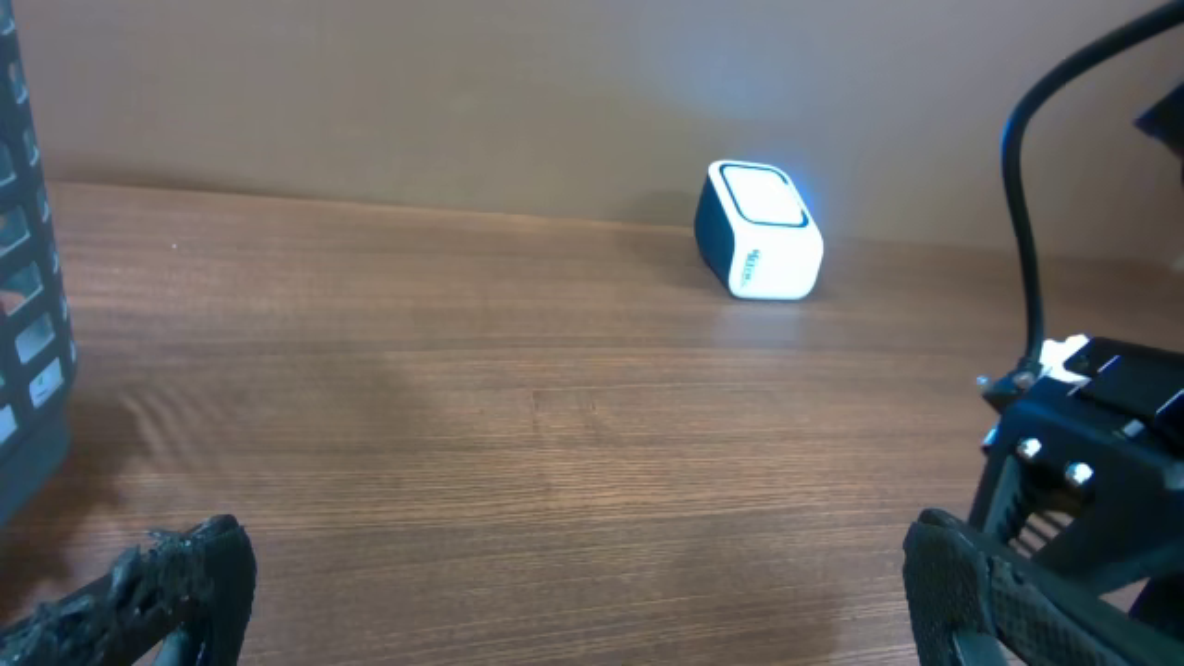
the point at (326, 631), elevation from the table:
0.0 cm.
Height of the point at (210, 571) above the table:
16.4 cm.
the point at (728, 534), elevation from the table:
0.0 cm.
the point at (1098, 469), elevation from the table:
15.0 cm.
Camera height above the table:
24.3 cm.
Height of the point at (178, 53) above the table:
11.4 cm.
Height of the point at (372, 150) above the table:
4.9 cm.
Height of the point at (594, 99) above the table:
11.8 cm.
